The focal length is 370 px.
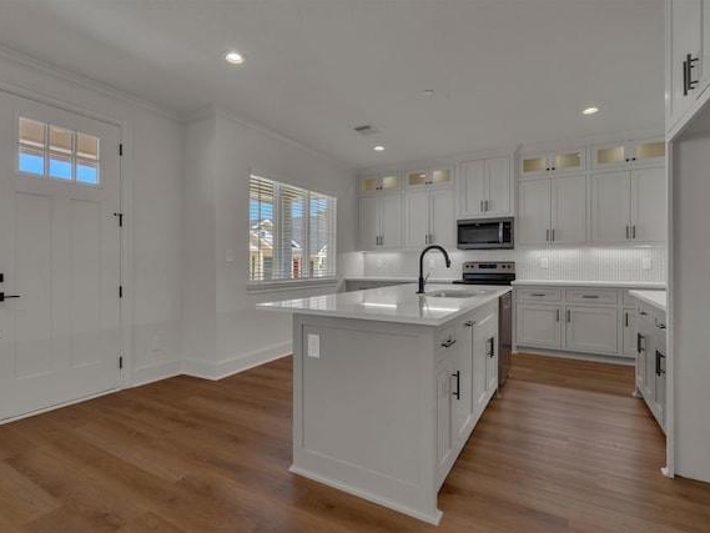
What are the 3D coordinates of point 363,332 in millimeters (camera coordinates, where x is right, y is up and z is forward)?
(43, -331, 1874)

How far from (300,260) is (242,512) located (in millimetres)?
3518

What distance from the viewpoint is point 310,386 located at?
81.1 inches

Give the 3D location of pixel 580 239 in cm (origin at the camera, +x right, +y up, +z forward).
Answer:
(287, 35, 475)

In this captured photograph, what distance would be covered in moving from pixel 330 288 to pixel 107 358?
3.00 metres

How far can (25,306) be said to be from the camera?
9.37ft

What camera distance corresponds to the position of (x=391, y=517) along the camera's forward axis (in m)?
1.72

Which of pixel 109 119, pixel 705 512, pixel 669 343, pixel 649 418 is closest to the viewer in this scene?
pixel 705 512

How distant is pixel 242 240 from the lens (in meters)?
4.09

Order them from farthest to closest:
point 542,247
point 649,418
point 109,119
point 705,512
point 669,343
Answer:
1. point 542,247
2. point 109,119
3. point 649,418
4. point 669,343
5. point 705,512

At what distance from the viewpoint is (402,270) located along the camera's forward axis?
6.32 metres

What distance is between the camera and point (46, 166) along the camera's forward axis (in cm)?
298

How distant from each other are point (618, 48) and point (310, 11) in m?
2.20

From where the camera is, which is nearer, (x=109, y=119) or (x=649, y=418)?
(x=649, y=418)

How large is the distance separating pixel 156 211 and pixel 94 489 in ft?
8.53

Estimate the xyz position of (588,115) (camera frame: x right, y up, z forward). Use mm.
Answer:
(2485, 1607, 3987)

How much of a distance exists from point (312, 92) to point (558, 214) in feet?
11.5

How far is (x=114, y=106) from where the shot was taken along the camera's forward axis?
3.42 meters

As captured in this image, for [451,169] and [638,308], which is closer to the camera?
[638,308]

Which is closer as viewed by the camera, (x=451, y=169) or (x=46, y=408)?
(x=46, y=408)

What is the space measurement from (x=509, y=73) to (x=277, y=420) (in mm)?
3294

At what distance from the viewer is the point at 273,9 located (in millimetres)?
2276

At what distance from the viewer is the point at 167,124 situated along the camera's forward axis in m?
3.88
